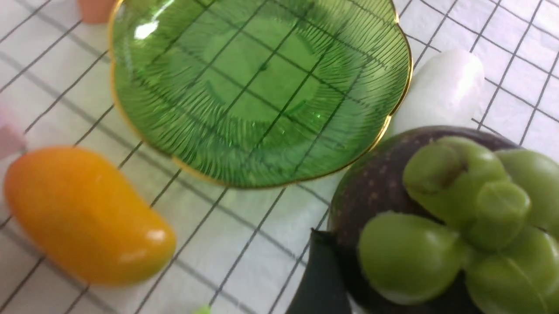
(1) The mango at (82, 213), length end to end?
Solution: About 12.4 cm.
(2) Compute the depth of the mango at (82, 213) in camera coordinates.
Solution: About 26.1 cm.
